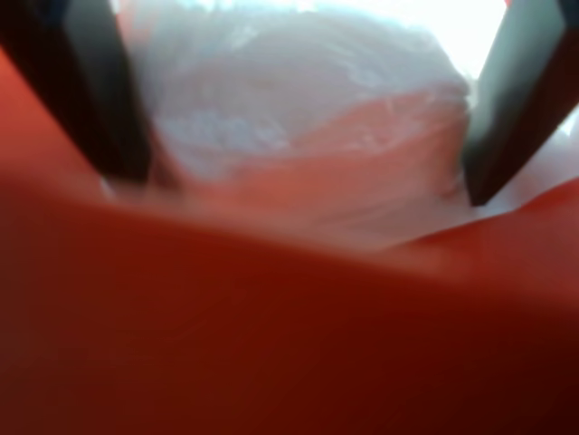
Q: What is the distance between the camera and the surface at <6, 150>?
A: 110 millimetres
